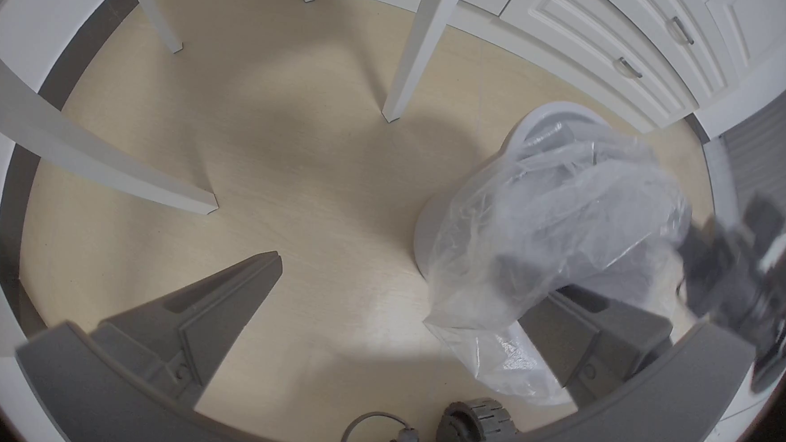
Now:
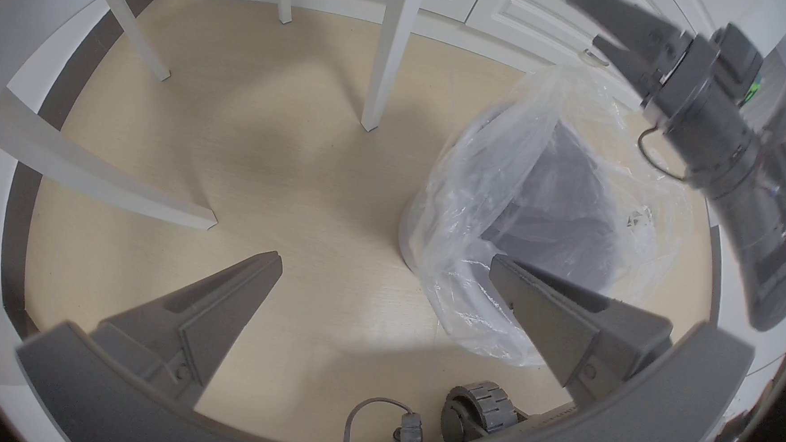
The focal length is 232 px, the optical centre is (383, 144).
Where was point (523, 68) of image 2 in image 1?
[554, 70]
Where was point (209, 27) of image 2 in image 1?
[228, 1]
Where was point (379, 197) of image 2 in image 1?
[396, 195]
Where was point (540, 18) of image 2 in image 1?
[578, 20]
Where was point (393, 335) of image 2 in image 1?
[397, 344]
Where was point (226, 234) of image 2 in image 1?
[228, 221]
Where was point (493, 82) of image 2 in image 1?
[523, 82]
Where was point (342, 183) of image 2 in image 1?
[357, 177]
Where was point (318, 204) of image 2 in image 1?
[330, 197]
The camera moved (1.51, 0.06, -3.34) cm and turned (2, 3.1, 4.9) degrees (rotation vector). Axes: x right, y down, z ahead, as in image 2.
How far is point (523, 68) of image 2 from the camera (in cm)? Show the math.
Same point in image 1: (554, 70)
Lens distortion: too large to triangulate
Estimated depth ≈ 61.2 cm
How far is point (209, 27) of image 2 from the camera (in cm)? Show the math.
Same point in image 1: (228, 1)
Lens distortion: too large to triangulate
Estimated depth ≈ 48.1 cm
